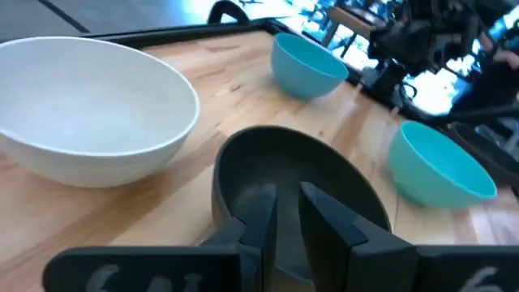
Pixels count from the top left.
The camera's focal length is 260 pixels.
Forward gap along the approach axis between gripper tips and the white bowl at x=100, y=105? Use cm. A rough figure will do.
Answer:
That'd be 16 cm.
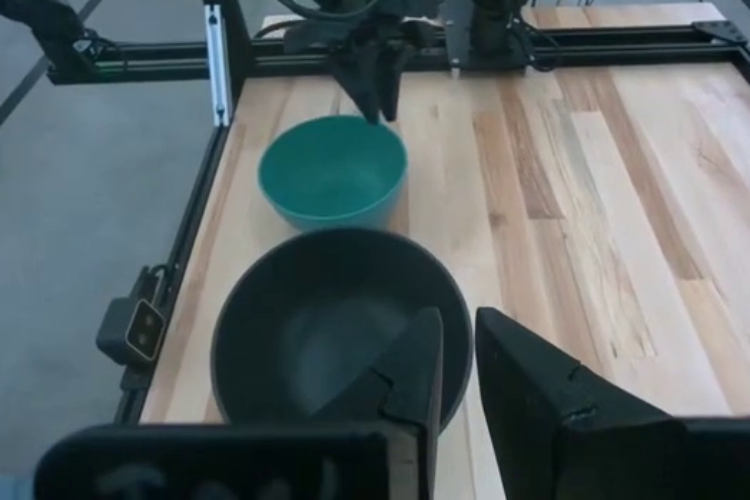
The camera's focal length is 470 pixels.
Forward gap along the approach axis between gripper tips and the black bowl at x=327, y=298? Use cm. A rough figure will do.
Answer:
That'd be 20 cm.
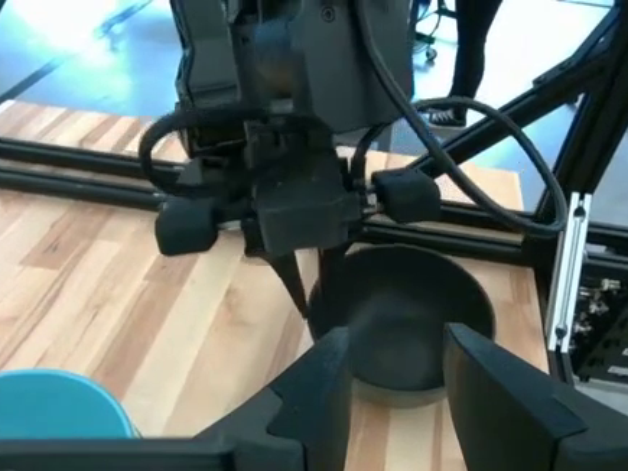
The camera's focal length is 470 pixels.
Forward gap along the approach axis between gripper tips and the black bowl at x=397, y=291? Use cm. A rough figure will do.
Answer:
That'd be 32 cm.
